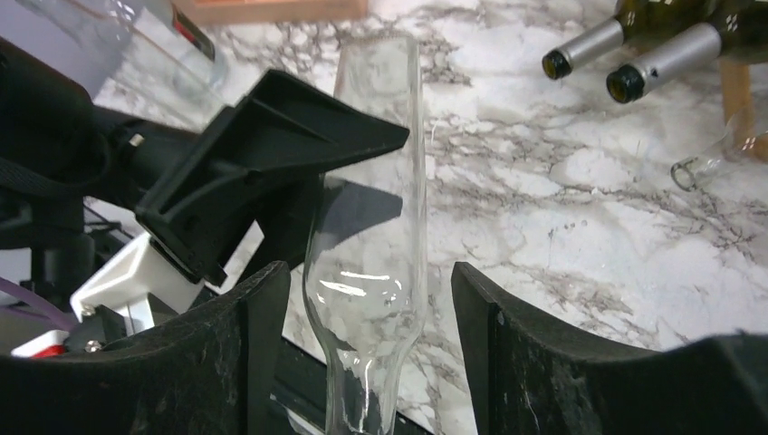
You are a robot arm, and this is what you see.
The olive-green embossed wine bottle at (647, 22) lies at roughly 356mm from the camera.
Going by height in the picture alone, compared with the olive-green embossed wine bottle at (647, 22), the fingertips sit lower.
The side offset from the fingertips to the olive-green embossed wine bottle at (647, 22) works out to 245mm right.
